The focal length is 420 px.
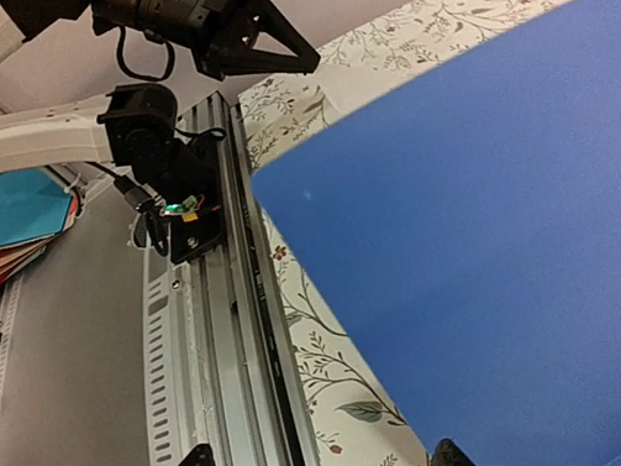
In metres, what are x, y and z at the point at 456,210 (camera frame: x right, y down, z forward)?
(0.042, -0.007, 0.118)

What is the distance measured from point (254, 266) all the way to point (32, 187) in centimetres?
60.6

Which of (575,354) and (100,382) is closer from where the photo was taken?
(575,354)

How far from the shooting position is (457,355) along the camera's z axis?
13.5 cm

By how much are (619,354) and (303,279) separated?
25.2 centimetres

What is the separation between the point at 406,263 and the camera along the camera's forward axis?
123 mm

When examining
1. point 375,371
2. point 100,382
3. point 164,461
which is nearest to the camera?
point 375,371

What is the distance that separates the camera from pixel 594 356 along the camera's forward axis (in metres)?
0.14

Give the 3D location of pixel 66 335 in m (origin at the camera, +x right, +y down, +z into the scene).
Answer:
(-0.319, 0.131, 0.475)

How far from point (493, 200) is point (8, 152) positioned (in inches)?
17.65

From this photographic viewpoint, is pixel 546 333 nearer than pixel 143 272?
Yes

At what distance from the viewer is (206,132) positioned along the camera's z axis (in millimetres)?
545

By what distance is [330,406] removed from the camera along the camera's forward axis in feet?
0.91

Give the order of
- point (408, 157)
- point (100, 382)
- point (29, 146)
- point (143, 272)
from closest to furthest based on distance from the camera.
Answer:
1. point (408, 157)
2. point (29, 146)
3. point (100, 382)
4. point (143, 272)

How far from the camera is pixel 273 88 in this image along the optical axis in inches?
21.85

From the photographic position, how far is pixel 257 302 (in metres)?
0.36

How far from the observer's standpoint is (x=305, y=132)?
462 millimetres

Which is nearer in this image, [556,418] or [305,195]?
[305,195]

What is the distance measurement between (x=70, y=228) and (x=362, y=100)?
51.3 centimetres

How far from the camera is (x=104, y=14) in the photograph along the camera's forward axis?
0.976 feet

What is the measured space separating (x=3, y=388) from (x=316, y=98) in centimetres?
61.9

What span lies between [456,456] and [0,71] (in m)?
0.71

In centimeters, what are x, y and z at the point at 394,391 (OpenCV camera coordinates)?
(2.9, 5.6, 13.9)
